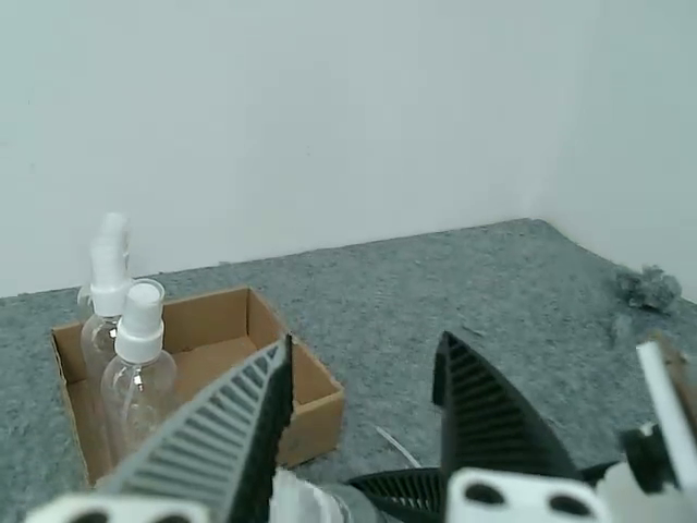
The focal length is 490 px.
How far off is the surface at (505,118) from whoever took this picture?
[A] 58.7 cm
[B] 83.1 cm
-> [B]
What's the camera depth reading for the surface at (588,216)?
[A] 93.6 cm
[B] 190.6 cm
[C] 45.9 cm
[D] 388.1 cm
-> [A]
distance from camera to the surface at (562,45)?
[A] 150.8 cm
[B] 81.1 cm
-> [B]
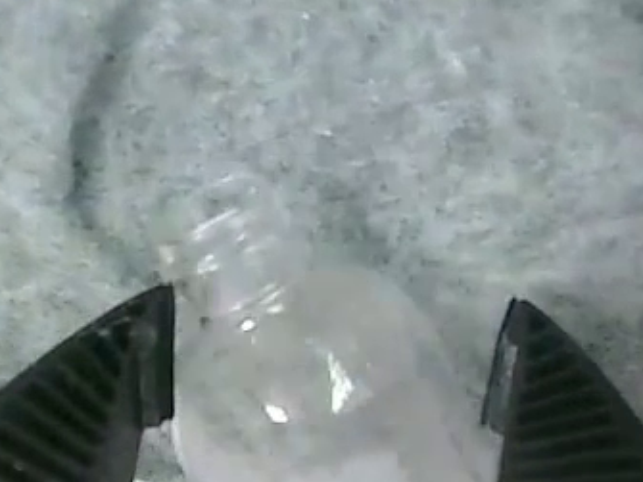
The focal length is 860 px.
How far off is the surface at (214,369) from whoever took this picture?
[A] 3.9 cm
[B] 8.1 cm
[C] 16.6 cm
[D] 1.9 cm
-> [C]
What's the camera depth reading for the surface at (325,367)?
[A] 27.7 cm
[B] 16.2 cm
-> [B]
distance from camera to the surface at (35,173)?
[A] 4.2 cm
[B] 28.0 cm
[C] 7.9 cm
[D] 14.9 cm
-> [D]
